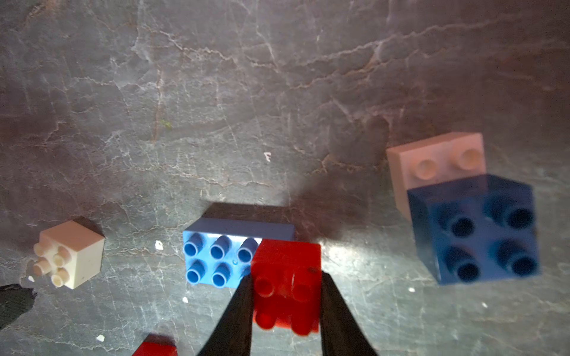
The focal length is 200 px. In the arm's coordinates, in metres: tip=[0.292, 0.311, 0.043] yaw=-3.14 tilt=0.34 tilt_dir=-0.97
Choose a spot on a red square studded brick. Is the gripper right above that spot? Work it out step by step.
Red square studded brick: at (286, 259)
Going straight down, the gripper lands at: (282, 288)
Gap right in the image ≈ 0.002 m
Gap up in the image ≈ 0.014 m
Image right, in the arm's axes = (cos(yaw), sin(yaw)) = (cos(-3.14), sin(-3.14)) = (-1.000, -0.002)
Image up, in the arm's axes = (-sin(yaw), cos(yaw)) = (0.002, -1.000)
Move = gap right × image right + gap up × image up = 0.002 × (-1.000, -0.002) + 0.014 × (0.002, -1.000) = (-0.002, -0.014) m
New position = tip + move = (0.292, 0.311) + (-0.002, -0.014) = (0.290, 0.297) m
Length of the move = √((-0.002)² + (-0.014)²) = 0.014 m
Lined up (within 0.02 m)? 0.014 < 0.02, so yes
